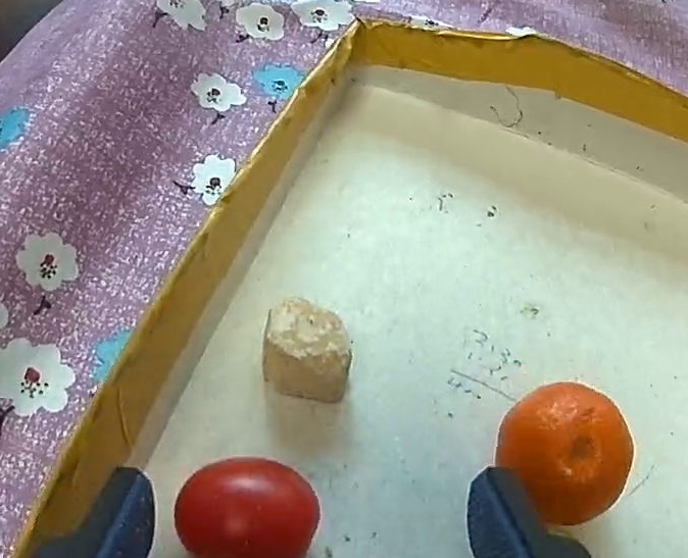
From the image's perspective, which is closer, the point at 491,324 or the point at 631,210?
the point at 491,324

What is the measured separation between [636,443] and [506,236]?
8.0 cm

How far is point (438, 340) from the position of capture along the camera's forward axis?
7.19 inches

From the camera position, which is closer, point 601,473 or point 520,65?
point 601,473

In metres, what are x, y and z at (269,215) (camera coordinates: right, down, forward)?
(-0.023, -0.020, 0.197)

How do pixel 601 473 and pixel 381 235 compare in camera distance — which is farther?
pixel 381 235

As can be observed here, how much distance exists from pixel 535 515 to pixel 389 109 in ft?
0.565

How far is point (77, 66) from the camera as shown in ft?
0.623

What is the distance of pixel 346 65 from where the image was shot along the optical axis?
0.737 ft

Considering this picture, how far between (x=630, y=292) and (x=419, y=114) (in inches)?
4.01

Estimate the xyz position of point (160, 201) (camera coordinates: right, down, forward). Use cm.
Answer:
(-6.1, -2.6, 20.2)

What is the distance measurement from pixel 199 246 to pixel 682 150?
0.178 metres

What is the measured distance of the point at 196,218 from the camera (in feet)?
0.661

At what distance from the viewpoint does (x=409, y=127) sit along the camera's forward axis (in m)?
0.229

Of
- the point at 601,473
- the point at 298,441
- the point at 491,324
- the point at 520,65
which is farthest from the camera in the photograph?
the point at 520,65

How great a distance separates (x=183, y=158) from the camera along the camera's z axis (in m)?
0.212

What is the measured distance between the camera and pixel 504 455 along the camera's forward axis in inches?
5.71

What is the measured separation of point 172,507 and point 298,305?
0.205 ft

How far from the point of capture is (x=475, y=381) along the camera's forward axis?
176 millimetres

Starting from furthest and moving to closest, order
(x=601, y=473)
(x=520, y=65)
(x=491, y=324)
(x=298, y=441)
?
(x=520, y=65)
(x=491, y=324)
(x=298, y=441)
(x=601, y=473)

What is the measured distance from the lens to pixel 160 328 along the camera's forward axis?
5.64 inches

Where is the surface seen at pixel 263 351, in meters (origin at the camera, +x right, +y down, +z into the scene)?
(-0.021, 0.019, 0.162)

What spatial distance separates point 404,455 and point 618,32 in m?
0.251
